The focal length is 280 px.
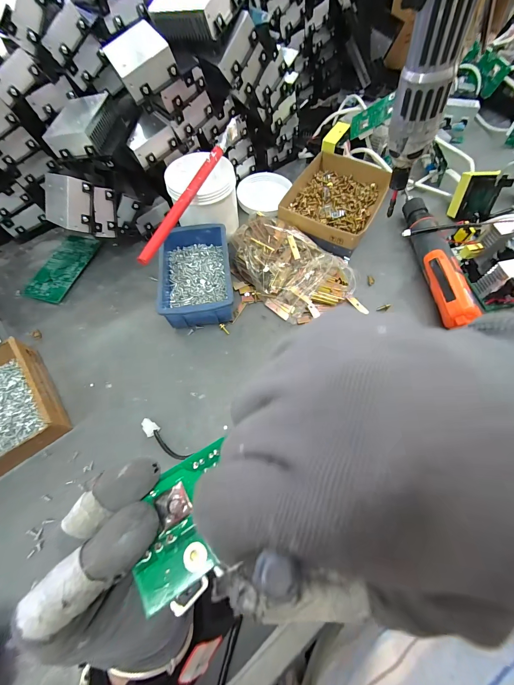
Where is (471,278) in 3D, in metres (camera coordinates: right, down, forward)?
(0.314, -0.094, 0.408)

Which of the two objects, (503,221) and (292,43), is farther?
(292,43)

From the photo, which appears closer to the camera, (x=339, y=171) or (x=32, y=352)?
(x=32, y=352)

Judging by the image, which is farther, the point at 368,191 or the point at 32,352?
the point at 368,191

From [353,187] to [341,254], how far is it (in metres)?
0.15

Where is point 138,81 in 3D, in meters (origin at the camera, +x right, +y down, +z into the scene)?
(-0.132, -0.291, 0.310)

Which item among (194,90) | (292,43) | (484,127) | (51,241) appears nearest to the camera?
(194,90)

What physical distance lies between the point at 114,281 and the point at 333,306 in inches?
13.05

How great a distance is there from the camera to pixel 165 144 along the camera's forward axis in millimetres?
383

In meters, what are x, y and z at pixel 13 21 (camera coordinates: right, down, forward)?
(-0.274, -0.362, 0.314)

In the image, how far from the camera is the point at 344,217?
0.45m

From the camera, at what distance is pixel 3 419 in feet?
1.06

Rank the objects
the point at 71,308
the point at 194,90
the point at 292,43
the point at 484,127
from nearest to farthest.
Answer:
the point at 194,90 < the point at 71,308 < the point at 292,43 < the point at 484,127

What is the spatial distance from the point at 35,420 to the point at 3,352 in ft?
0.32

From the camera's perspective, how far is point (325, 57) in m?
0.57

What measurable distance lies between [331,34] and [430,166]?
331 millimetres

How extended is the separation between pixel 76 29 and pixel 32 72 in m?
0.08

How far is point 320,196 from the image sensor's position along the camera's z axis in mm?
478

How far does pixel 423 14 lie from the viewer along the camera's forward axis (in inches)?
7.68

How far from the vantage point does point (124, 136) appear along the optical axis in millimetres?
372

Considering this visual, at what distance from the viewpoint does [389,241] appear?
0.46 m

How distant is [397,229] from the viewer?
0.47 m

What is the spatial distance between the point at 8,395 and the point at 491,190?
0.73 m
